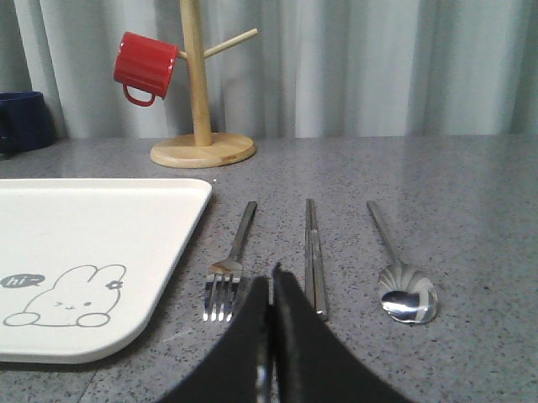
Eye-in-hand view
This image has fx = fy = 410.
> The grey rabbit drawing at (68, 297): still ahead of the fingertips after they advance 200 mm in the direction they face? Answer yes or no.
No
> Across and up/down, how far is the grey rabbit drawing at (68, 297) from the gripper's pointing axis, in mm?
139 to the left; 97 down
